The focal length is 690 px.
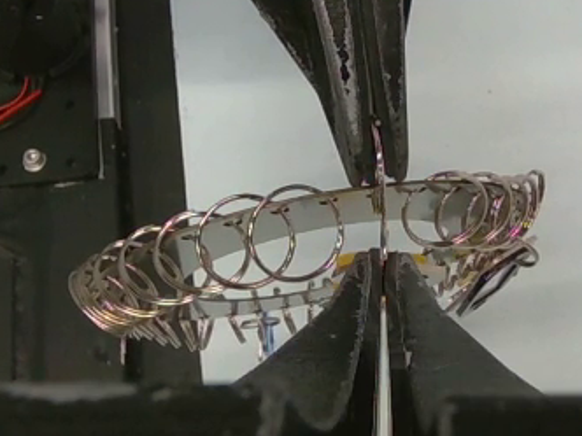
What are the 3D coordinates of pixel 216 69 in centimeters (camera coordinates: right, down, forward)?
(-5.0, -10.3, 47.9)

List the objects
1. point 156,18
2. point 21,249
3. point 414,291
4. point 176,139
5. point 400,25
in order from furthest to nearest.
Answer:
point 156,18, point 176,139, point 21,249, point 400,25, point 414,291

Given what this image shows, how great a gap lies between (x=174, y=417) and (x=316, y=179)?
419 millimetres

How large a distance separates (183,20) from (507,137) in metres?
0.243

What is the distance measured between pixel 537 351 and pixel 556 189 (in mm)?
112

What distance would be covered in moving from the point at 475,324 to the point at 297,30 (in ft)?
0.956

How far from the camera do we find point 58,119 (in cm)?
45.5

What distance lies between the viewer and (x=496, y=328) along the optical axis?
1.378 feet

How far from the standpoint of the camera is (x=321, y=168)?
0.455m

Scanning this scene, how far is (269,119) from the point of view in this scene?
467 millimetres

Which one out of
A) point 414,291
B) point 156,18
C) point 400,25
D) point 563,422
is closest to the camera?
point 563,422

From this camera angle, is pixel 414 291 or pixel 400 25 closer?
pixel 414 291

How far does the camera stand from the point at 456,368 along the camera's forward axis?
0.083 m

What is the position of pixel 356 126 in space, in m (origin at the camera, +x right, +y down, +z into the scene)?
(0.015, -0.020, 0.151)

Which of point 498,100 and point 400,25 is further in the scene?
point 498,100

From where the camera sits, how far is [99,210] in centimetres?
44.1

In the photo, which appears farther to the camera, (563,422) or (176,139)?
(176,139)

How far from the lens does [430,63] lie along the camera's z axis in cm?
48.2

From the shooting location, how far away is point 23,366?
16.17 inches

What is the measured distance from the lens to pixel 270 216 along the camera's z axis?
0.161 metres

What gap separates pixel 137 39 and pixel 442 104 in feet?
0.712

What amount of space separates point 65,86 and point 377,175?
0.356m

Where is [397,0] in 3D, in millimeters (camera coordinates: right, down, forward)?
(23, -47, 144)
